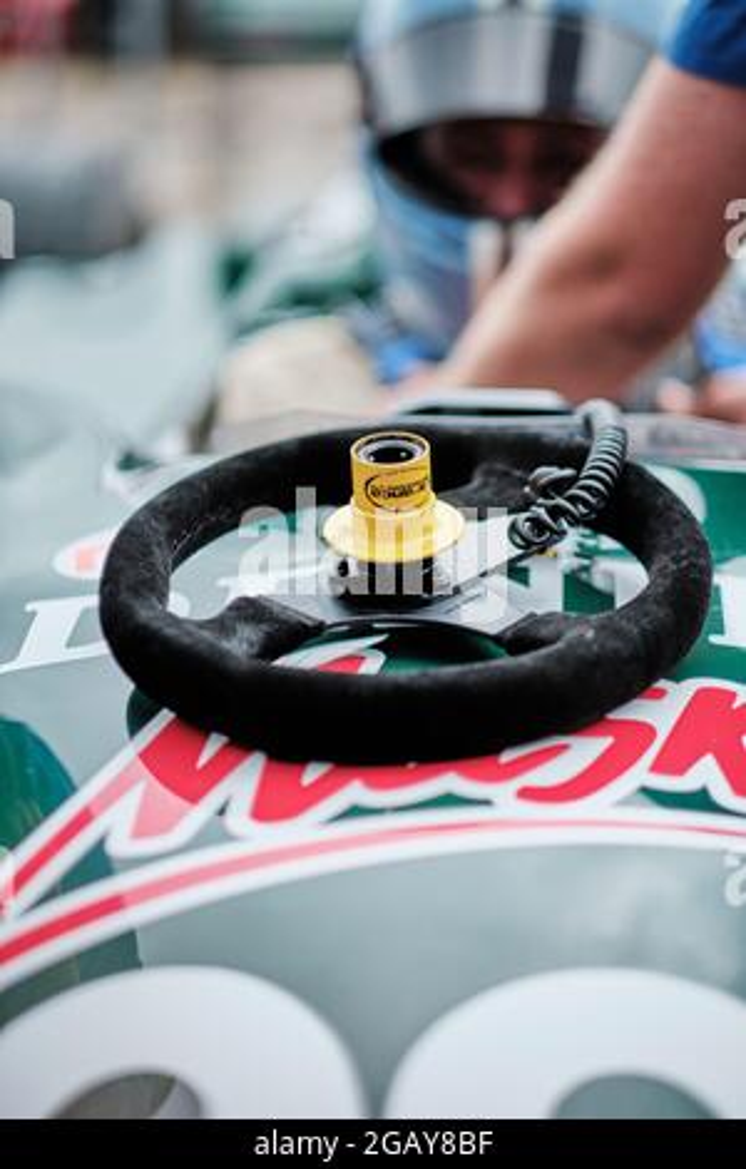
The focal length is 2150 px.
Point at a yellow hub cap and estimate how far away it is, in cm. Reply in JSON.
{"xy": [394, 506], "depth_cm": 105.8}
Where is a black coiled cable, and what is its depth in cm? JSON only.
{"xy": [573, 486], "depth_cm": 111.2}
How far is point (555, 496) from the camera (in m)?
1.121
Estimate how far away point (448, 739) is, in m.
0.974
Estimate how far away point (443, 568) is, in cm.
107.7
